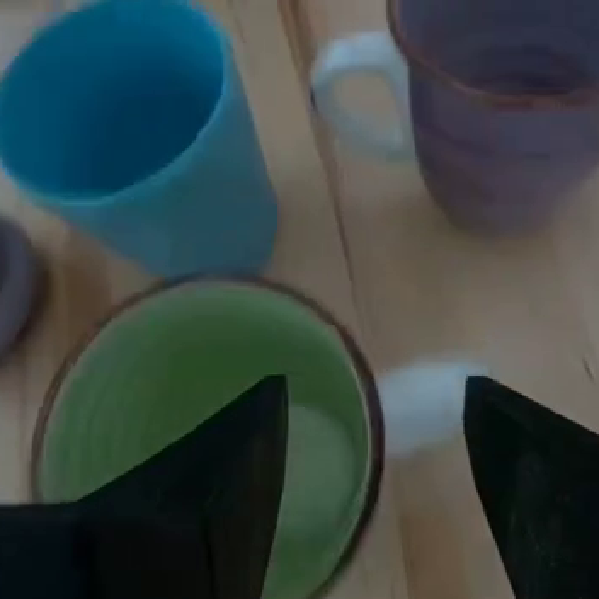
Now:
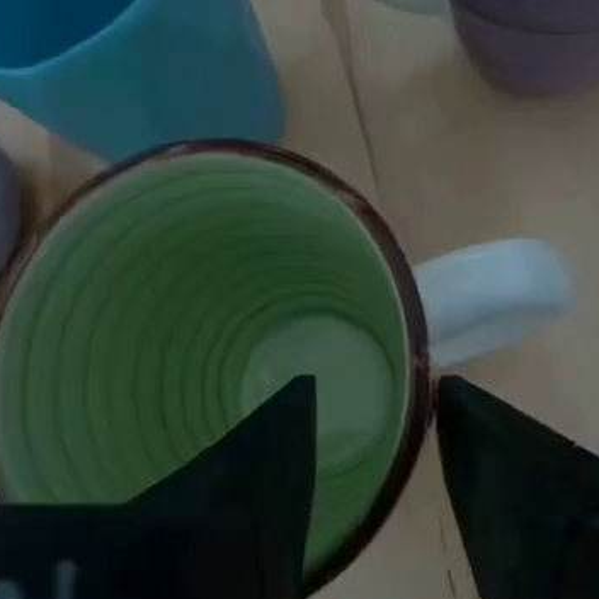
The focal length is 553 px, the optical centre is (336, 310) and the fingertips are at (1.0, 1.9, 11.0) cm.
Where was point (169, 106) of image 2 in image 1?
[193, 229]
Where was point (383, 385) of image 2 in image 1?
[348, 460]
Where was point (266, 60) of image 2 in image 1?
[269, 189]
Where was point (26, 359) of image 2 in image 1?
[72, 435]
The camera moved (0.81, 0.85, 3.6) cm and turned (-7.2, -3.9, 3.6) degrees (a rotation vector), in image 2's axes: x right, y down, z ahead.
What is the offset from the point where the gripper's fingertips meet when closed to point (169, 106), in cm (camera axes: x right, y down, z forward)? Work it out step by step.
Match in image 1: (193, 229)
Lens distortion: small
With the camera's turn undone = (193, 229) rotated by (7.2, 3.9, -3.6) degrees = (222, 166)
Shift in y = 166 - 106 = 60 px
Pixels from centre = 166 - 310 = -144 px
Depth = (focal length * move down - pixels from centre * move ahead) / shift = (553 * 0.85 - (-144) * 3.6) / 60 = (470.05 - (-518.4)) / 60 = 988.45 / 60 = 16.5 cm
Right of the camera = (x - centre x) * depth / focal length = (169 - 336) * 16.5 / 553 = -5.0 cm
Down from the camera = (y - centre y) * depth / focal length = (106 - 310) * 16.5 / 553 = -6.1 cm
Offset = (right, down, depth) - fingertips = (-5.0, -6.1, 16.5) - (1.0, 1.9, 11.0) = (-6.0, -8.0, 5.5) cm
Between the fingers? no
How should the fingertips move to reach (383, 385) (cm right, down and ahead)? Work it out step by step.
Match in image 1: (348, 460)
Lens distortion: small, but there's too little parallax to triangulate reliably
Depth ≈ 16.3 cm
Right of the camera = (x - centre x) * depth / focal length = (383 - 336) * 16.3 / 553 = 1.4 cm
Down from the camera = (y - centre y) * depth / focal length = (385 - 310) * 16.3 / 553 = 2.2 cm
Offset = (right, down, depth) - fingertips = (1.4, 2.2, 16.3) - (1.0, 1.9, 11.0) = (0.4, 0.3, 5.3) cm
Between the fingers? no
